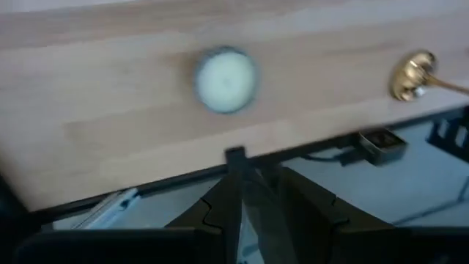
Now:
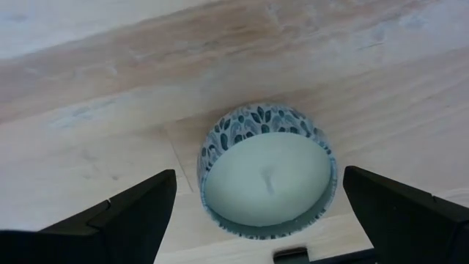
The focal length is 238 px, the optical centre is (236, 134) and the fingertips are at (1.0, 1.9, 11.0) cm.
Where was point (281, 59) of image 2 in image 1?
[234, 26]
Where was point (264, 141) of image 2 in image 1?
[229, 65]
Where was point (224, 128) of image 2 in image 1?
[211, 57]
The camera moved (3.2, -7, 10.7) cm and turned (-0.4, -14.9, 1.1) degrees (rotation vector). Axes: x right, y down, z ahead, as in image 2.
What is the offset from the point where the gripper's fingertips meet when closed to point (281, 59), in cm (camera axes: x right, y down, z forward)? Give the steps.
Match in image 1: (234, 26)
Lens distortion: small
With the camera's turn undone = (234, 26) rotated by (0.4, 14.9, -1.1) degrees = (295, 20)
Shift in y = 20 - 59 = -39 px
Pixels from centre = 20 - 134 = -114 px
Depth = (focal length * move down - pixels from centre * move ahead) / shift = (238 * (-7) - (-114) * 10.7) / (-39) = (-1666 - (-1219.8)) / (-39) = -446.2 / (-39) = 11.4 cm
Right of the camera = (x - centre x) * depth / focal length = (281 - 236) * 11.4 / 238 = 2.2 cm
Down from the camera = (y - centre y) * depth / focal length = (59 - 134) * 11.4 / 238 = -3.6 cm
From the fingertips = (right, down, depth) - fingertips = (2.2, -3.6, 11.4) - (1.0, 1.9, 11.0) = (1.2, -5.5, 0.4) cm
Is that point where the fingertips would close? no
